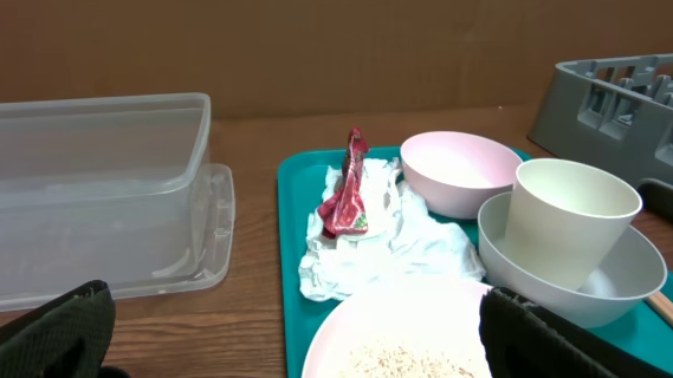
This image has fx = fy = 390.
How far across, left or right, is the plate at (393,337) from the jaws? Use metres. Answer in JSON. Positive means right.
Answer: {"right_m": 0.066}
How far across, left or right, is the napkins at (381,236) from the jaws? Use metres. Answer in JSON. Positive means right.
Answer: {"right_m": 0.071}
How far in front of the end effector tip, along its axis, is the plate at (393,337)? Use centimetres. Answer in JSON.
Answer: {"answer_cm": 11.5}
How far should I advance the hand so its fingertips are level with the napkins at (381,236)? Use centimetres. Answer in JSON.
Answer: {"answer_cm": 20.1}
